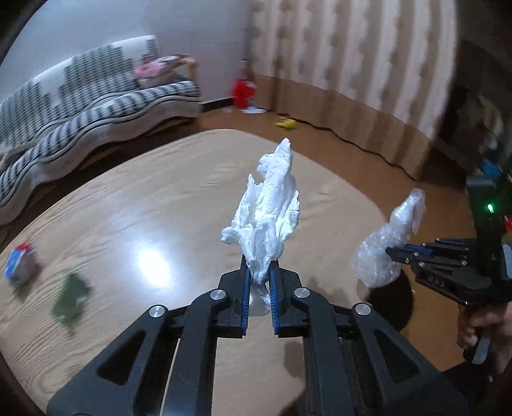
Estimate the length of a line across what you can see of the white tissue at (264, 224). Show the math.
Physical span ≈ 3.6 cm
Edge pixels: (234, 215), (290, 233)
Span in the image = √((290 − 234)² + (233 − 215)²) = 59 px
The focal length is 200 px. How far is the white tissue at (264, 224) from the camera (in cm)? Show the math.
Depth = focal length × physical span / span in the image = 200 × 3.6 / 59 = 12.2 cm
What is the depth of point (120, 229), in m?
0.26
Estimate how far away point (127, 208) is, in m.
0.29
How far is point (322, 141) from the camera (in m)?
1.57
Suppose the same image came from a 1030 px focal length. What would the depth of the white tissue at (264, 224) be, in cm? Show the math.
Depth = focal length × physical span / span in the image = 1030 × 3.6 / 59 = 62.8 cm
